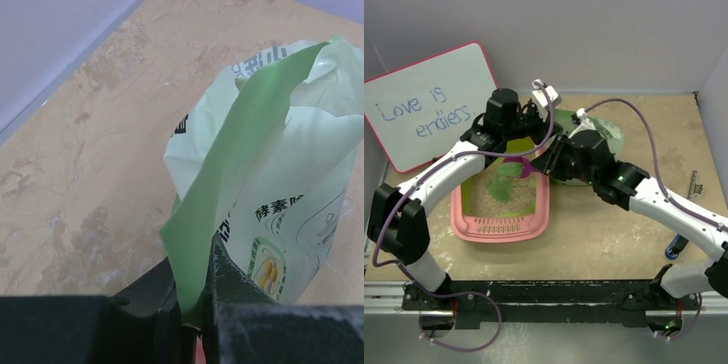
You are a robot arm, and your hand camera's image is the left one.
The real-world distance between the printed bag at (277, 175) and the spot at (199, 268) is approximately 103 mm.
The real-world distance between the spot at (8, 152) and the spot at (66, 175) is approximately 96 mm.
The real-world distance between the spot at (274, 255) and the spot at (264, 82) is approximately 115 mm.
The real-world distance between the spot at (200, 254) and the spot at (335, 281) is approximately 331 mm.
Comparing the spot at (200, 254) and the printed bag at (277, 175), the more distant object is the printed bag at (277, 175).
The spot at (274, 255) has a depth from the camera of 197 mm.
